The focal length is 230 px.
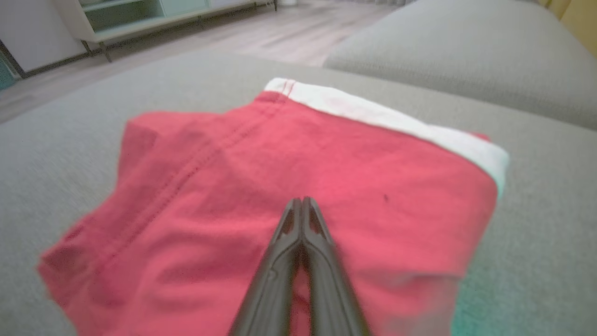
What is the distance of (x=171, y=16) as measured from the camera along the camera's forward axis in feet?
5.768

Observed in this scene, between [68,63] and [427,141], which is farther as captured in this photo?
[68,63]

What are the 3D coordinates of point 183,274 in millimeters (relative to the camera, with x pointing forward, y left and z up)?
(77, 39, -30)

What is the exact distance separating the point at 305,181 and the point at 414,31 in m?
0.570

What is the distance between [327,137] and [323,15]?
9.844 ft

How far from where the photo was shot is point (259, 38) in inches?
72.87

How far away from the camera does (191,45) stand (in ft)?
5.766

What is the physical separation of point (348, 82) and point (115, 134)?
0.252m

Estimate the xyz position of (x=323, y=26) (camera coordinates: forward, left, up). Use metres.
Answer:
(2.067, -0.226, 1.458)

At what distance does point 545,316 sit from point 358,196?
9.5 cm

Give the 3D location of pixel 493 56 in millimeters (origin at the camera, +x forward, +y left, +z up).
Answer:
(397, -351, 235)

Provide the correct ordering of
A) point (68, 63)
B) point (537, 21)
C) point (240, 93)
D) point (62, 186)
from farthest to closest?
point (68, 63) > point (537, 21) > point (240, 93) > point (62, 186)

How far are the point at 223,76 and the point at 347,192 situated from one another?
28.3 centimetres

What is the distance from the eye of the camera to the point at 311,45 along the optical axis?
5.453 feet

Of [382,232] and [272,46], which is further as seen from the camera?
[272,46]

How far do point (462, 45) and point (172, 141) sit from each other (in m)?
0.550

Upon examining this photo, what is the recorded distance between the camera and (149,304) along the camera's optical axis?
7.8 cm

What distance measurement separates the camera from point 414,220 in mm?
86

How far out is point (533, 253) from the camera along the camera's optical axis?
0.356ft

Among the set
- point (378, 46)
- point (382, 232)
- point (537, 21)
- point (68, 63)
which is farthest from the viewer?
point (68, 63)

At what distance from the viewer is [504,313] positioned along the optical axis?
0.303 ft

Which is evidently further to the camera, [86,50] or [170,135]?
[86,50]

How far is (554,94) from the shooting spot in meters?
0.342
